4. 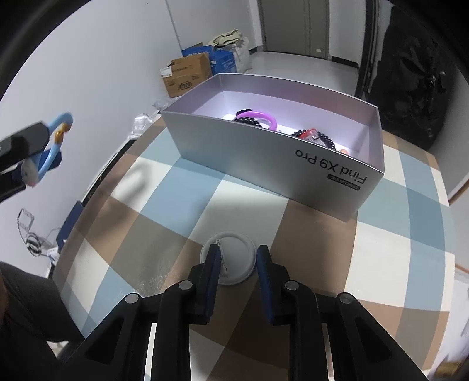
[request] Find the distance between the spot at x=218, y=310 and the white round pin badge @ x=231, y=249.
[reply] 2 in
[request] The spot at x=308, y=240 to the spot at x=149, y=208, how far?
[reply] 6 in
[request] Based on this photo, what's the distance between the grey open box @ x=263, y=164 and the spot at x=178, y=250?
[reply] 4 in
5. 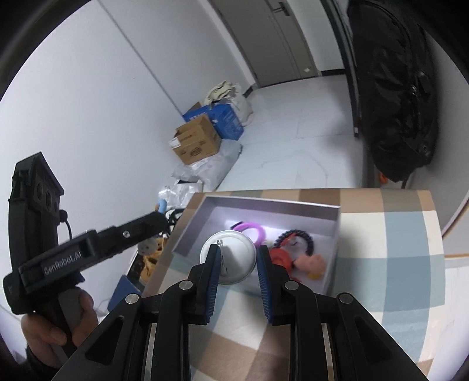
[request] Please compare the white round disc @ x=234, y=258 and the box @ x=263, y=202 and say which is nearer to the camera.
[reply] the white round disc
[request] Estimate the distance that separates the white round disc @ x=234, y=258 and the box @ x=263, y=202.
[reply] 4 in
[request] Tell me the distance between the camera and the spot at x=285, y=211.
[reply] 8 in
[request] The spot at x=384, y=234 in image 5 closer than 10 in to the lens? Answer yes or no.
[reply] yes
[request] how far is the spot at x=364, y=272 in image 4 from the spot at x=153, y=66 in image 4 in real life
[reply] 49 in
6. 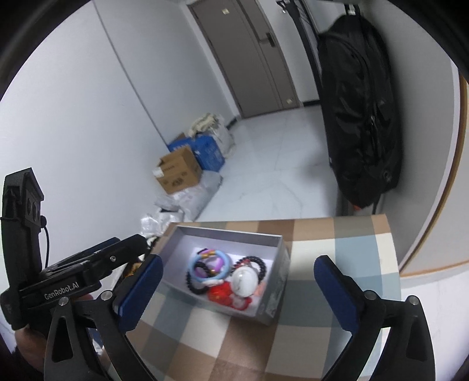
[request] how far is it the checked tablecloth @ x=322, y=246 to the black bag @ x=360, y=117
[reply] 9 in
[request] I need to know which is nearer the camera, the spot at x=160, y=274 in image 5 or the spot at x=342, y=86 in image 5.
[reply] the spot at x=160, y=274 in image 5
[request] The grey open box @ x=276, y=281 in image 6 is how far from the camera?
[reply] 7 in
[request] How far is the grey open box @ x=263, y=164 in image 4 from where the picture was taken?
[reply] 5 in
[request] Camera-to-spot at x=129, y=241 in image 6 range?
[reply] 5 in
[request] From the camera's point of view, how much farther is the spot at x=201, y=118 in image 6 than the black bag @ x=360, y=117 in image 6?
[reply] 43 in
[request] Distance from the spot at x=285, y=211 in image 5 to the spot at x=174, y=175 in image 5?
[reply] 43 in
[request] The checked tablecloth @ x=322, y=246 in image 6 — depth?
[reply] 9 in
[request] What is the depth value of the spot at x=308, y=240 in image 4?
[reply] 5 in
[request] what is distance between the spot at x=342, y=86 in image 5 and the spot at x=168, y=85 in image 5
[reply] 63 in
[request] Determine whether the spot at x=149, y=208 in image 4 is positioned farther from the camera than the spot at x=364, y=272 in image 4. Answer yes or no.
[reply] yes
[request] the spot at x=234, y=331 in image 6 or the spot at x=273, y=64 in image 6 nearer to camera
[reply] the spot at x=234, y=331 in image 6
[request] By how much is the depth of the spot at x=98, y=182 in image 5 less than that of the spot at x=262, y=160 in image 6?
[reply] 24 in
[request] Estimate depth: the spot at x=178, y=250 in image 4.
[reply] 5 in
